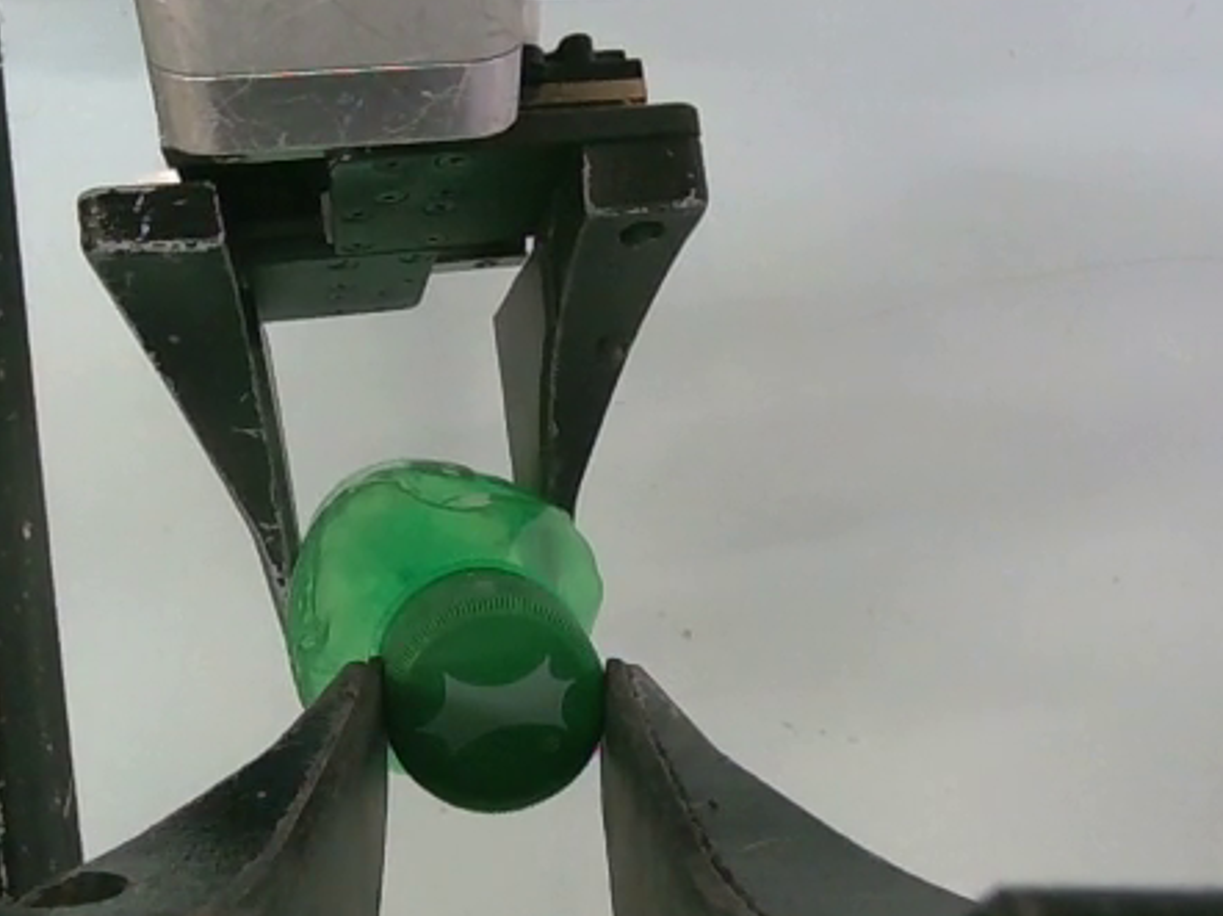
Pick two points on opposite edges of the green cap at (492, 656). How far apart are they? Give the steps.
Actual size ≈ 3.1 cm
Opposite edges: (492, 571), (492, 809)
Size in the image = 809 - 571 = 238 px
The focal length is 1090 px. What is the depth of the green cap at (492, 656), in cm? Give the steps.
Depth = focal length * actual size / size in the image = 1090 * 3.1 / 238 = 14.2 cm
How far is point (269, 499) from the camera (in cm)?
22.7
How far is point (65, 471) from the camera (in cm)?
42.6
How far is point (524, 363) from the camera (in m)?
0.23
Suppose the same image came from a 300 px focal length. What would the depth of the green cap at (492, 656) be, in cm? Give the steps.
Depth = focal length * actual size / size in the image = 300 * 3.1 / 238 = 3.9 cm
